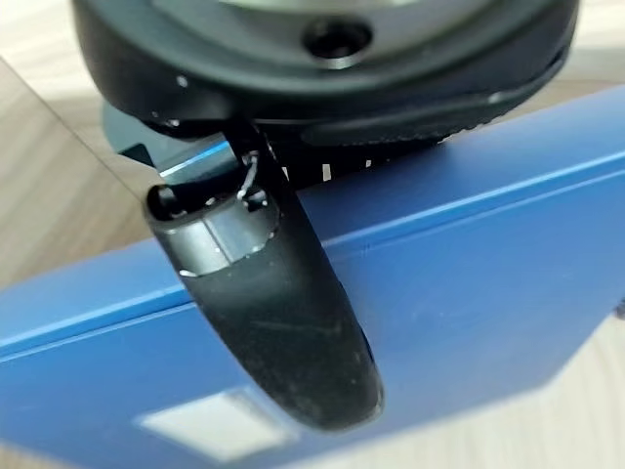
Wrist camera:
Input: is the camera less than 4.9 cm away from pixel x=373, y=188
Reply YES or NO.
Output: NO
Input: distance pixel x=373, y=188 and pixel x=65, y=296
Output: 9.9 cm
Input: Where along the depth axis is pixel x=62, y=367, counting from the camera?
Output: 9.3 cm
